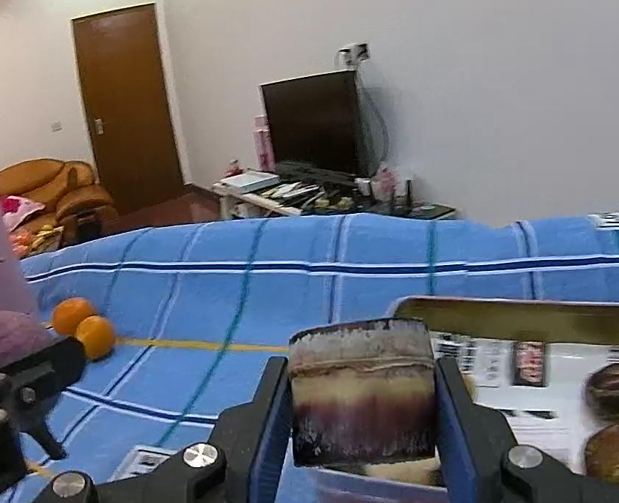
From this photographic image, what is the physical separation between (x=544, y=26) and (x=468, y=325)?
1183 mm

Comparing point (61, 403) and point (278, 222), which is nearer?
point (61, 403)

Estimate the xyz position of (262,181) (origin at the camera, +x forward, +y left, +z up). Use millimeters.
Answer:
(2387, 253, 374)

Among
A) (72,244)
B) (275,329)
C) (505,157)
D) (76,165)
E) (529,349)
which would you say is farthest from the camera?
(76,165)

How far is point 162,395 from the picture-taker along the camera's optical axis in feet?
0.99

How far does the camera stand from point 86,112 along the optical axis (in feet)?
12.88

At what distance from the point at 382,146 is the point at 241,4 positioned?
60.98 inches

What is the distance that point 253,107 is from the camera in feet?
9.23

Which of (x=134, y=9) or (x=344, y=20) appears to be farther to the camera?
(x=134, y=9)

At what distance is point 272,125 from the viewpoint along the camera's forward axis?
232.4 centimetres

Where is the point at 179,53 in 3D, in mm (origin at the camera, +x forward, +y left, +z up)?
(3861, 1265, 1865)

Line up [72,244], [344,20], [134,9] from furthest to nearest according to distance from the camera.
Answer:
[134,9] → [72,244] → [344,20]

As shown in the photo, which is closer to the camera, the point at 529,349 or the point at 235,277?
the point at 529,349

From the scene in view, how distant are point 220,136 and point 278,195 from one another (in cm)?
159.9

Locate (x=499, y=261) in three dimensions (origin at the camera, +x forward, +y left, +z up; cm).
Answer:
(31.3, -14.0, -0.8)

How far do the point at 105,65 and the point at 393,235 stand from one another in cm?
453.3

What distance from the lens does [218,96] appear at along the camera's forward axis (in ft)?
10.75

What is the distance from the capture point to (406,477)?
157 millimetres

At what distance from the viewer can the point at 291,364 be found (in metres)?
0.11

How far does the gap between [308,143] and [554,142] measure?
46.68 inches

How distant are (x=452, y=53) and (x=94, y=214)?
2839 mm

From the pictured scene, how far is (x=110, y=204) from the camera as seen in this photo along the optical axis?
3.29 metres

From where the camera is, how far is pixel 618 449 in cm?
14.7
